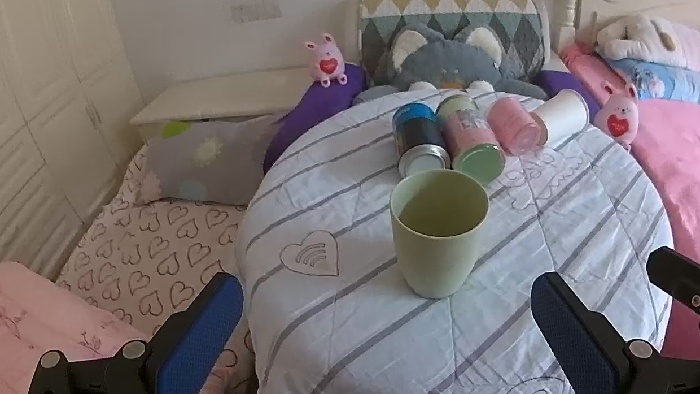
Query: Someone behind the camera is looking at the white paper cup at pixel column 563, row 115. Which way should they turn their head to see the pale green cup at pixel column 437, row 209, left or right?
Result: Left
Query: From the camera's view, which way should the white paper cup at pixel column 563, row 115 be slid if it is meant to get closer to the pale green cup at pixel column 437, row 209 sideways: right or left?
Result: Left
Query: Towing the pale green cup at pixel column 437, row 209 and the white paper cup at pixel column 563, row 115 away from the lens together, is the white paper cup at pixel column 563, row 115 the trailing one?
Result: No
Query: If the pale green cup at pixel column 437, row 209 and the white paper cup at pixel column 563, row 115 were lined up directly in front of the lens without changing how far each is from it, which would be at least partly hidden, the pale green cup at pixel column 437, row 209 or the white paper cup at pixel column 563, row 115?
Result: The white paper cup
